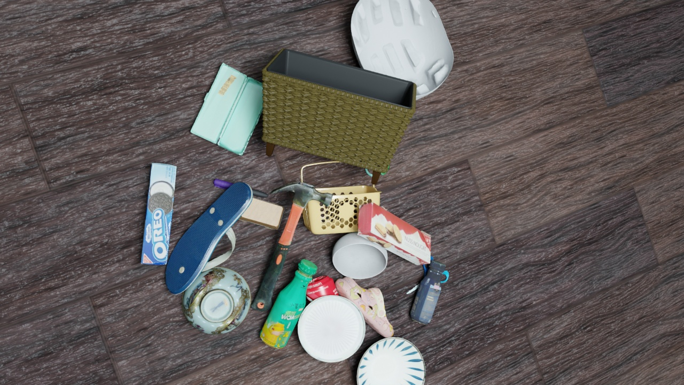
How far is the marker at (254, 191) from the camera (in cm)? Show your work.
Edges: (213, 181), (267, 196)
True size parallel to the image plane ≈ 13.6 cm
Size in pixels = √((267 − 213)² + (196 − 181)²) = 56 px
Focal length ≈ 490 px
Depth = focal length × true size / size in pixels = 490 × 13.6 / 56 = 119.0 cm
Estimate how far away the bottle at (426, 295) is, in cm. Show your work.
Edges: (440, 262), (417, 321)
True size parallel to the image plane ≈ 16.3 cm
Size in pixels = √((440 − 417)² + (321 − 262)²) = 63 px
Depth = focal length × true size / size in pixels = 490 × 16.3 / 63 = 126.8 cm
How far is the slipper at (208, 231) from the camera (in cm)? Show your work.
Edges: (244, 182), (167, 287)
True size parallel to the image plane ≈ 29.7 cm
Size in pixels = √((244 − 167)² + (287 − 182)²) = 130 px
Depth = focal length × true size / size in pixels = 490 × 29.7 / 130 = 111.9 cm
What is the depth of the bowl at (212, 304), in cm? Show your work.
Edges: (182, 300), (251, 300)
True size parallel to the image plane ≈ 15.6 cm
Size in pixels = 251 − 182 = 69 px
Depth = focal length × true size / size in pixels = 490 × 15.6 / 69 = 110.8 cm
